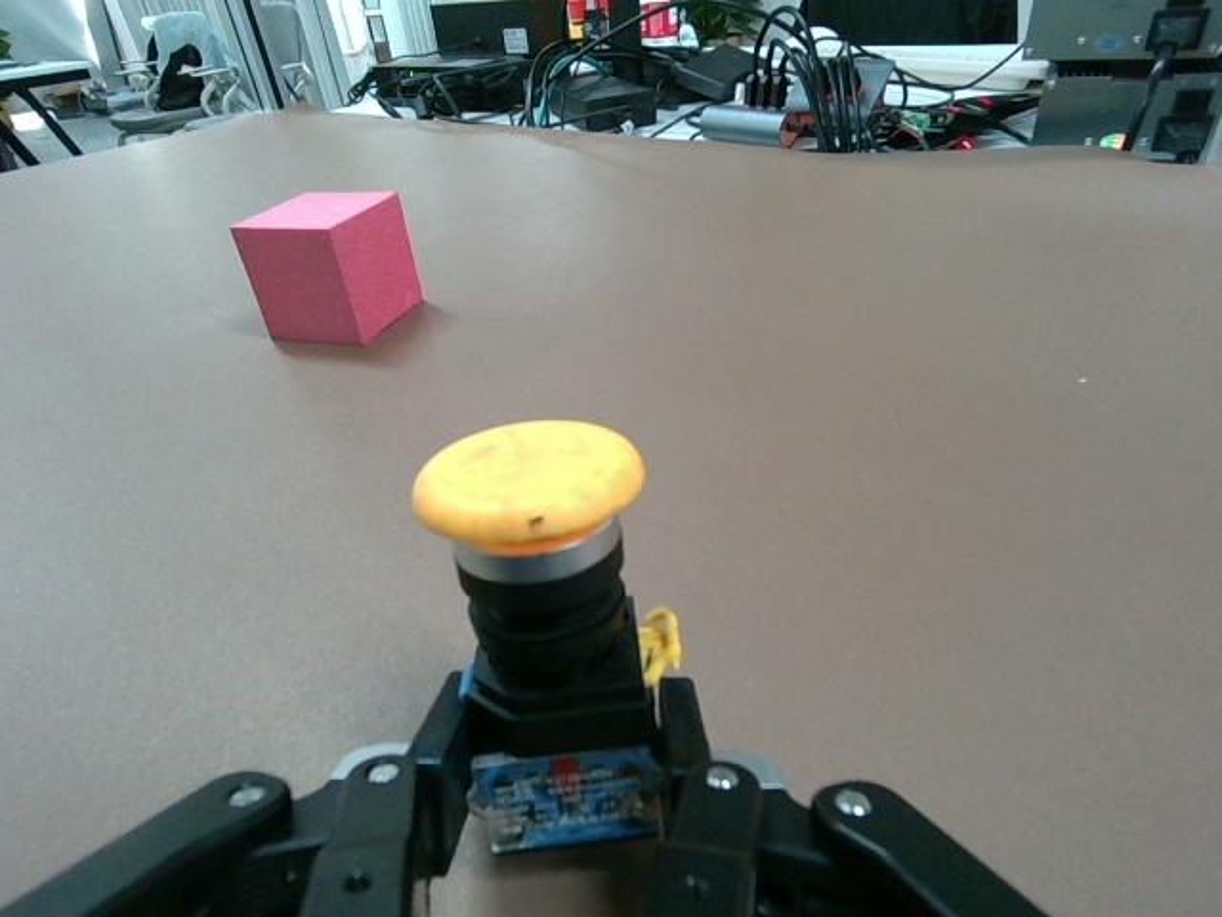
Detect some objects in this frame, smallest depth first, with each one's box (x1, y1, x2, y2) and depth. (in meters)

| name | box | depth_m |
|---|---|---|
| silver metal cylinder | [454, 518, 621, 585] | 0.118 |
| pink cube | [231, 193, 422, 344] | 0.346 |
| black cable | [1121, 42, 1178, 151] | 0.518 |
| silver metal cylinder | [701, 105, 804, 147] | 0.738 |

